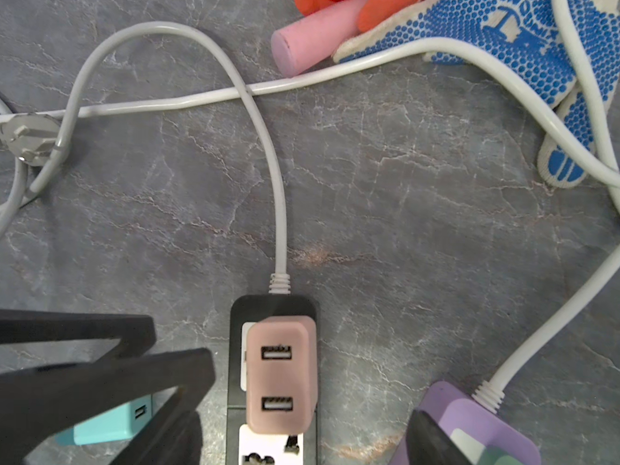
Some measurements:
(1) Between the teal plug @ (115,424) and the blue-dotted glove @ (496,15), which object is the farther one from the gripper's fingertips?
Solution: blue-dotted glove
(2) Given the location of the small USB port @ (271,403), what camera-frame translation (left/right, up/down, forward/back) would bring the blue-dotted glove @ (496,15) to it? In millimetres, please. Positive means right and down and forward.
Solution: [-135, 197, -75]
